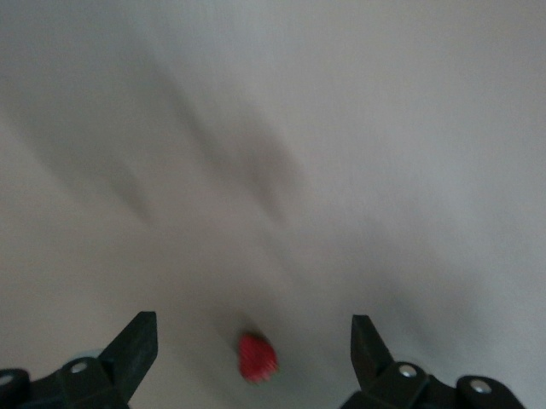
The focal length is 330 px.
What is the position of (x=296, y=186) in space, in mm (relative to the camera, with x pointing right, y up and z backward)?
(15, 16, -235)

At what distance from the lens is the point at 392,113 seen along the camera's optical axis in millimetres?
222

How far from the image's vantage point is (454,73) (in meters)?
0.215

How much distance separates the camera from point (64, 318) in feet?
0.864

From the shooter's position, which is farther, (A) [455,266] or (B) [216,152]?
(A) [455,266]

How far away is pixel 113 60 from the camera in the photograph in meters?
0.209

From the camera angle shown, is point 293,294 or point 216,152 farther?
point 293,294

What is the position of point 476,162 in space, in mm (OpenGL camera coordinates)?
(142, 33, -232)

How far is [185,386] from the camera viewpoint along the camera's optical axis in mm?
285

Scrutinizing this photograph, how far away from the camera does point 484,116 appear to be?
22.3cm

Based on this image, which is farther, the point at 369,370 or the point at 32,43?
the point at 32,43

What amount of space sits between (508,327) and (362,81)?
237mm

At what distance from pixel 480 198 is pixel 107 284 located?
0.289 metres

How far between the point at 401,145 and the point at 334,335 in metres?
0.160

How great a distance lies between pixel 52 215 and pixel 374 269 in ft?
0.796

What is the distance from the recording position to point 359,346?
13.5 centimetres

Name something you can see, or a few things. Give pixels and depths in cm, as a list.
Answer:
- strawberry (256, 357): 25.8 cm

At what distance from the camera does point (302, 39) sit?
0.681 feet
